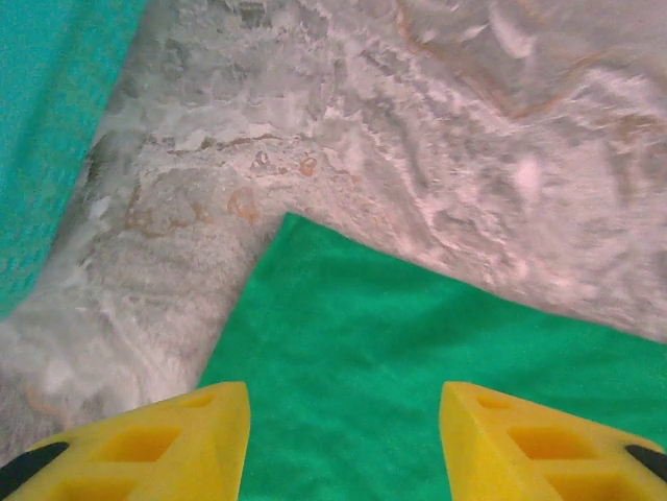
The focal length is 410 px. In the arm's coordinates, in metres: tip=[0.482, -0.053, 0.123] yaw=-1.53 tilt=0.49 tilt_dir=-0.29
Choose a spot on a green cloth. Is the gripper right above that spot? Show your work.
Green cloth: at (346, 336)
Spot straight below the gripper: (309, 331)
Gap right in the picture ≈ 0.018 m
Gap up in the picture ≈ -0.003 m
Picture right, in the arm's axes = (cos(yaw), sin(yaw)) = (cos(-1.53), sin(-1.53)) = (0.041, -0.999)
Picture up, in the arm's axes = (-sin(yaw), cos(yaw)) = (0.999, 0.041)
Move = gap right × picture right + gap up × picture up = 0.018 × (0.041, -0.999) + (-0.003) × (0.999, 0.041) = (-0.002, -0.018) m
New position = tip + move = (0.482, -0.053) + (-0.002, -0.018) = (0.480, -0.071) m
Length of the move = √((-0.002)² + (-0.018)²) = 0.018 m
Lined up (within 0.02 m)? 0.018 < 0.02, so yes
